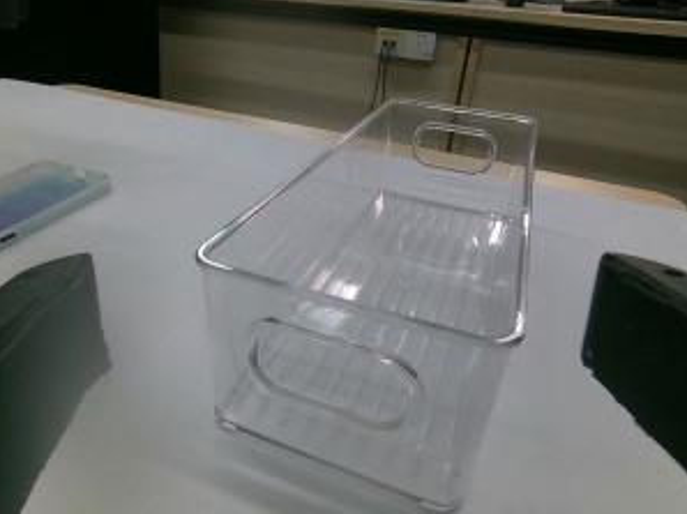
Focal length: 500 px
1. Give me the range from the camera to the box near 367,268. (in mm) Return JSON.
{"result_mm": 291}
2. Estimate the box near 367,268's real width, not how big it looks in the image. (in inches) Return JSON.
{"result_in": 3.9}
